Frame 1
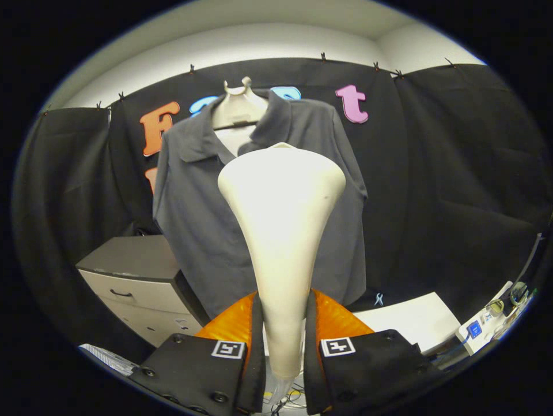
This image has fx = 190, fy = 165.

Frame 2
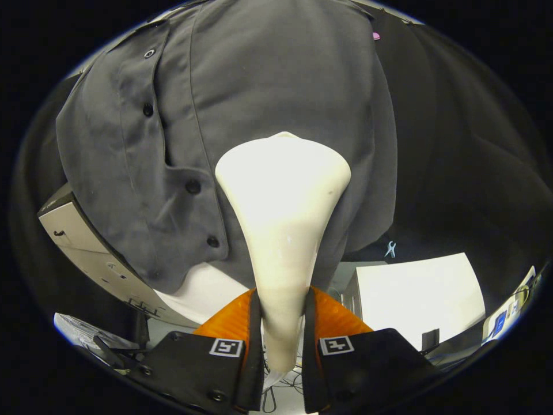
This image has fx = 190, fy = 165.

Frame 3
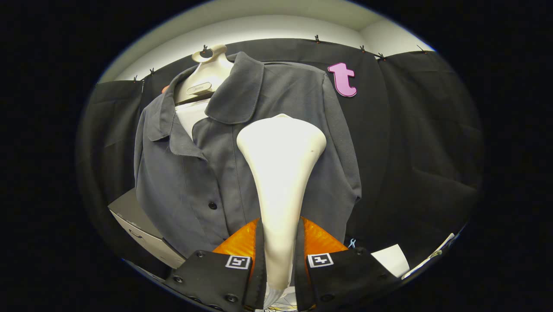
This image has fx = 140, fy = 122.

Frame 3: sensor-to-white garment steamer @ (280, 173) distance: 12 cm.
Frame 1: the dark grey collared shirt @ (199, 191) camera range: 36 cm.
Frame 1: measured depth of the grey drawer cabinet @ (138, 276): 39 cm.
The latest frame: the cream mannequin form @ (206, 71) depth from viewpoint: 20 cm.
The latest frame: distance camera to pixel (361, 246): 103 cm.
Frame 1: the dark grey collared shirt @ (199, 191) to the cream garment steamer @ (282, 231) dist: 30 cm.
